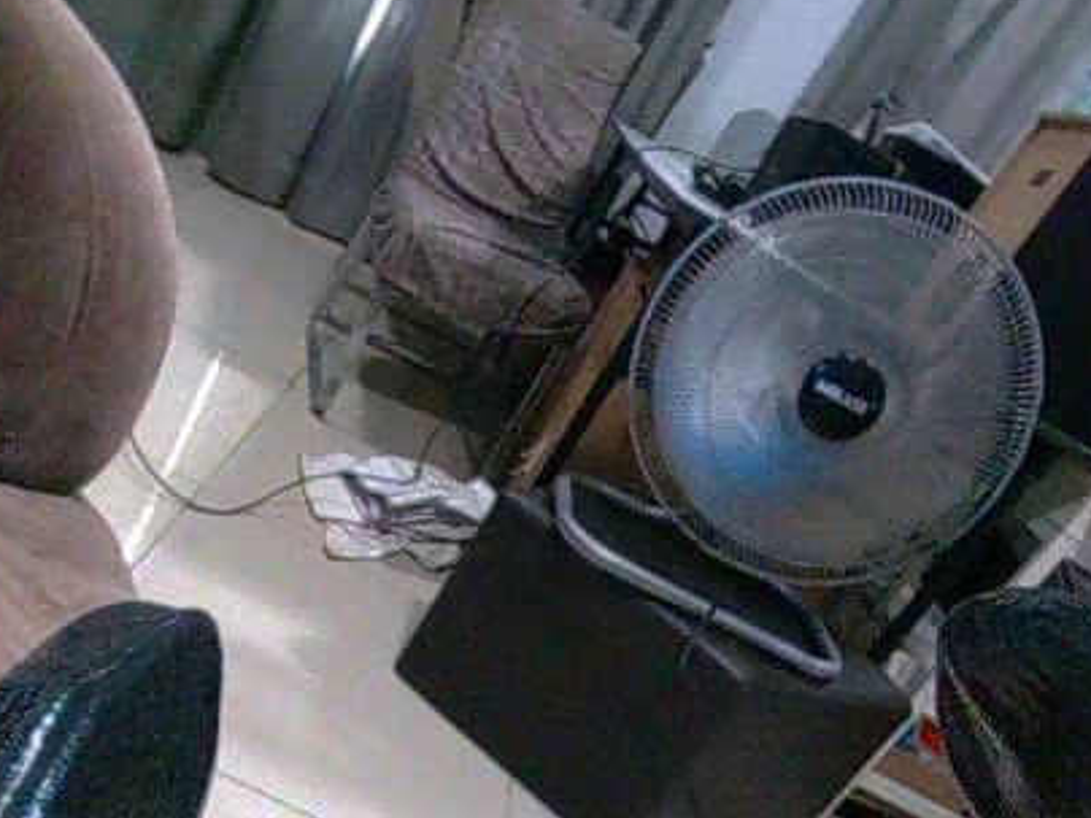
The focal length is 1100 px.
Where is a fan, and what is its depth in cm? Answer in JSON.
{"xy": [838, 344], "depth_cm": 123.6}
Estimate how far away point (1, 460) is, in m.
0.765
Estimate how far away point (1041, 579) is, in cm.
153.3
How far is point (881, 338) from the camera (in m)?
1.230
